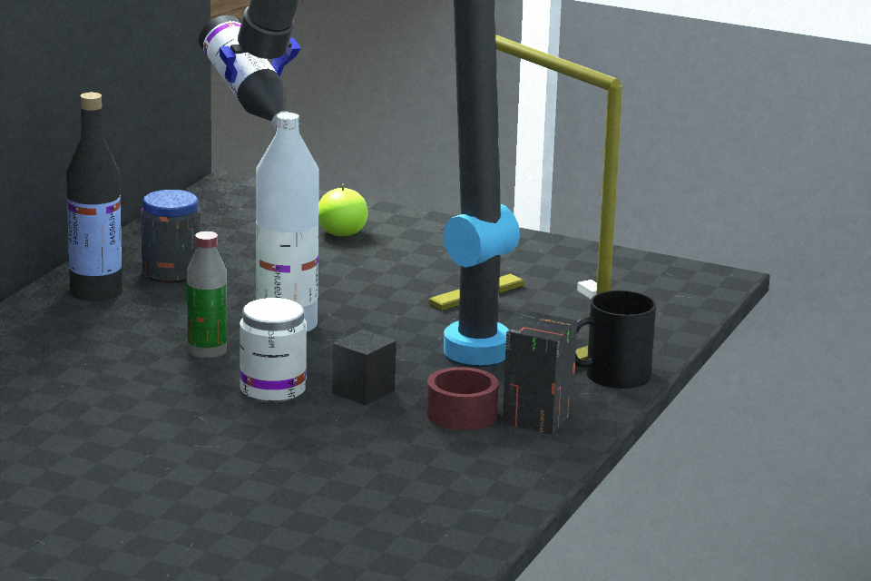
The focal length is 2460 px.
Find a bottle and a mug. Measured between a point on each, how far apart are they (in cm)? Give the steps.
Bottle: pixel (250, 70), depth ≈ 359.9 cm
Mug: pixel (620, 339), depth ≈ 332.5 cm
Gap in the image plane ≈ 64.7 cm
Depth gap = 359.9 − 332.5 = 27.4 cm
Distance = √(gap in the image plane² + depth gap²) = √(64.7² + 27.4²) = 70.3 cm
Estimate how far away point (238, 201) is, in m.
3.97
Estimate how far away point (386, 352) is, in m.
3.29
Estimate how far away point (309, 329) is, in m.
3.50
